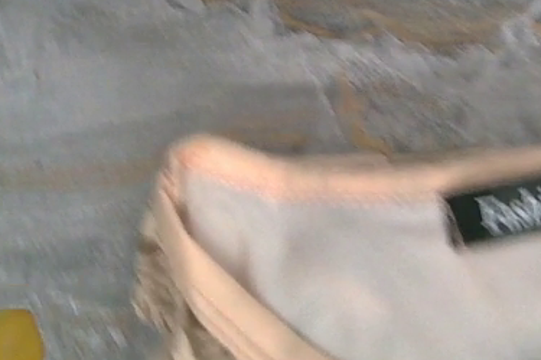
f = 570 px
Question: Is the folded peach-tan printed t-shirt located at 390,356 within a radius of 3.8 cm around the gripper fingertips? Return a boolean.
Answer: false

